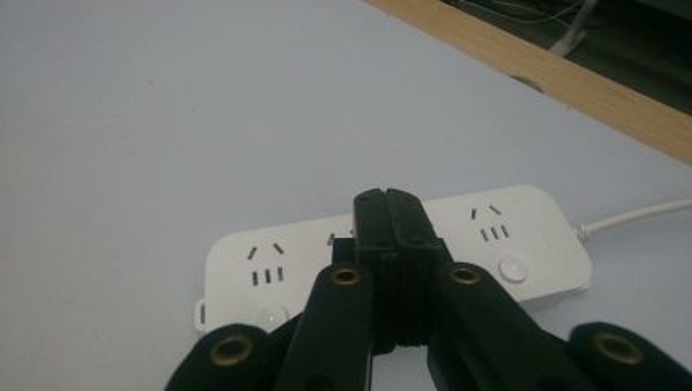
I'd like the distance from the camera to the point at (102,326). Roughly is fine.
Roughly 0.19 meters.
How much distance separates the camera from the point at (118,188)? Roughly is fine.
Roughly 0.24 meters.
Tell me the distance from the viewpoint to the point at (632,183). Roughly is fine.
Roughly 0.26 meters.
How far into the scene is the point at (599,281), counting from the camera? Roughly is fine.
Roughly 0.22 meters.
Of the point at (185,137) and the point at (638,214), which has the smaller depth?
The point at (638,214).
Estimate depth: the point at (226,95). Roughly is fine.
Roughly 0.29 meters.
